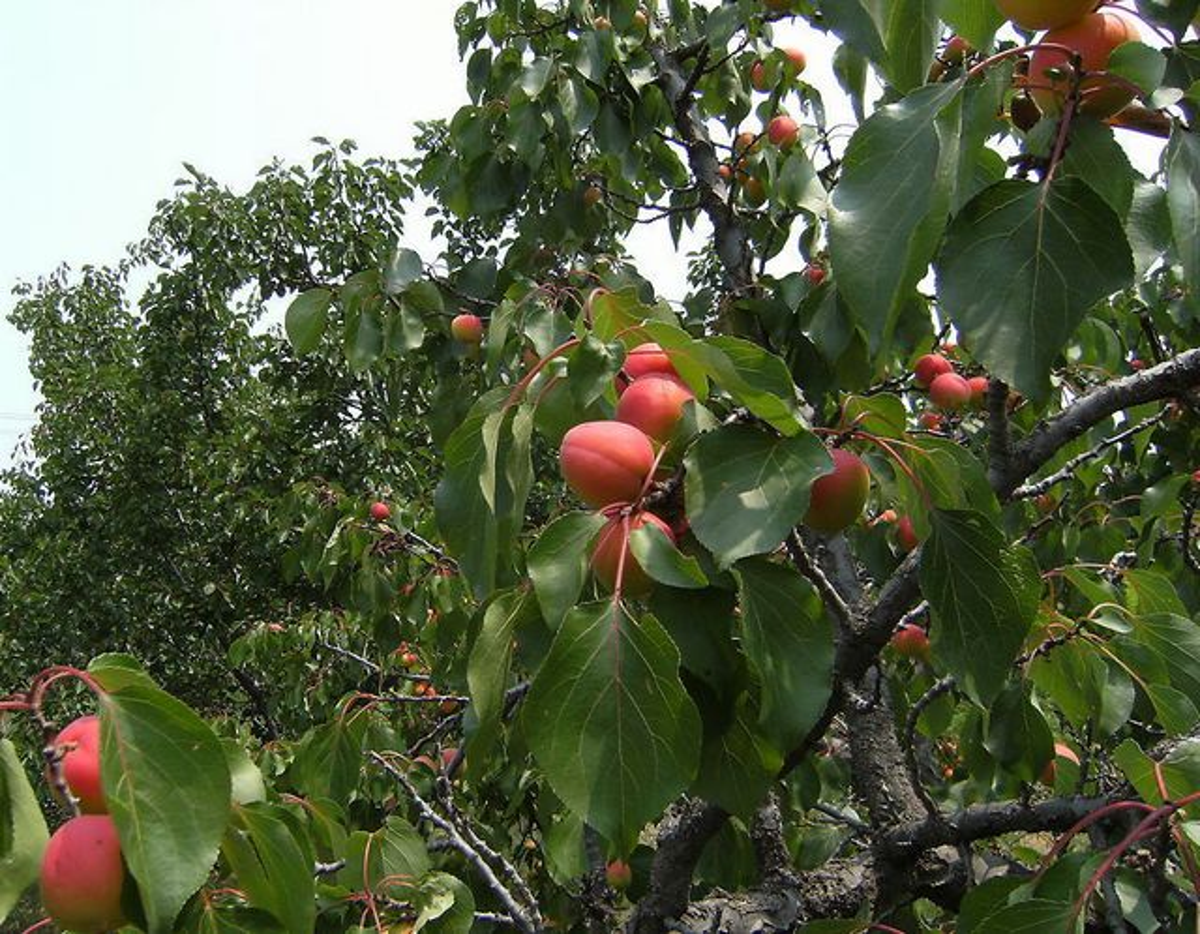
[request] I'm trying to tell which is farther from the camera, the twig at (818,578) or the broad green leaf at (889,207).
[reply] twig
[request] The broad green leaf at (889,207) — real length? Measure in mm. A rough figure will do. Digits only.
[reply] 95
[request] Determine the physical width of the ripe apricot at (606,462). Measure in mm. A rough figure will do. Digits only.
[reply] 41
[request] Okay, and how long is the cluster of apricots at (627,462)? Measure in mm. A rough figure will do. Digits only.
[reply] 106
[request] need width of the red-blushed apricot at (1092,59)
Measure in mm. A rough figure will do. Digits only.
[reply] 43
